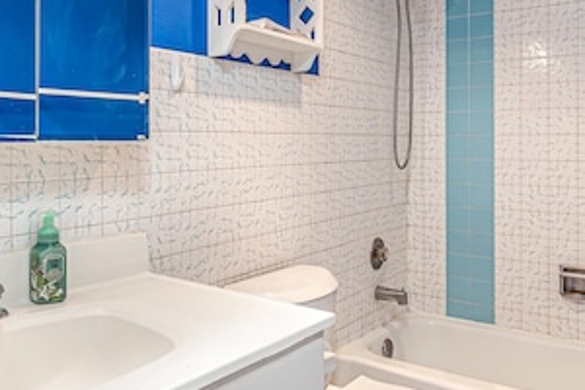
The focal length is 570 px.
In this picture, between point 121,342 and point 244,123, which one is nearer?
point 121,342

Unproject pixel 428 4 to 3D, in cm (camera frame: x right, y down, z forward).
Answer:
(66, -93, 277)

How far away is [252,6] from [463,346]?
1.80 metres

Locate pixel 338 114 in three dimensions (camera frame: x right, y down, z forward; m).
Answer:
(0.18, -0.33, 2.27)

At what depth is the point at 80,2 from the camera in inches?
48.2

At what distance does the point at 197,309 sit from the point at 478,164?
75.4 inches

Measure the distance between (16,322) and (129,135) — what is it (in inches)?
19.7

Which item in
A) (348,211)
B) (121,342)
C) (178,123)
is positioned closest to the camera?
(121,342)

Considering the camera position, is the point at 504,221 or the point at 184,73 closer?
the point at 184,73

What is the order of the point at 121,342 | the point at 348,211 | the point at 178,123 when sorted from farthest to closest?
the point at 348,211, the point at 178,123, the point at 121,342

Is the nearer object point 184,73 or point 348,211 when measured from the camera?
point 184,73

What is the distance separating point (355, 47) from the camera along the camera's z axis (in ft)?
7.81

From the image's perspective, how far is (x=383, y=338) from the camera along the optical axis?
2.53 meters

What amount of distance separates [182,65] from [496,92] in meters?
1.66

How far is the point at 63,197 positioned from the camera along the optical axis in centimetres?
128

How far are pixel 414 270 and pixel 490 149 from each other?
2.27 feet

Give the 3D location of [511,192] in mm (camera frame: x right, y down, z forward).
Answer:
(993, -17, 2628)

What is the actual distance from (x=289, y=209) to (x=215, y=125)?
0.47 meters

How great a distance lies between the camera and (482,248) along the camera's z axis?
271 cm

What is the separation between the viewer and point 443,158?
2.77 metres

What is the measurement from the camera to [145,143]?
145cm

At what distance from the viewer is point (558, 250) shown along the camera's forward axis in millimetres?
2533

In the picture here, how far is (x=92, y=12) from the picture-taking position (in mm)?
1251
